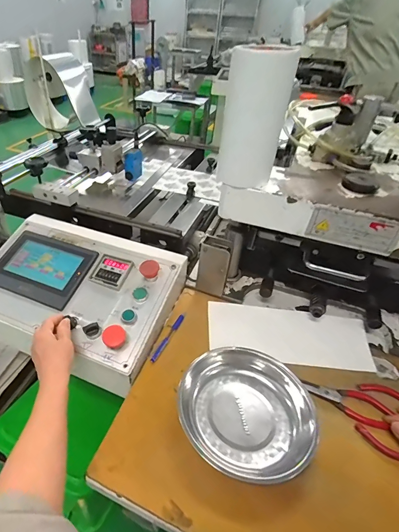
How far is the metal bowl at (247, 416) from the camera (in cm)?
48.2
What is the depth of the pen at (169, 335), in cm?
61.0
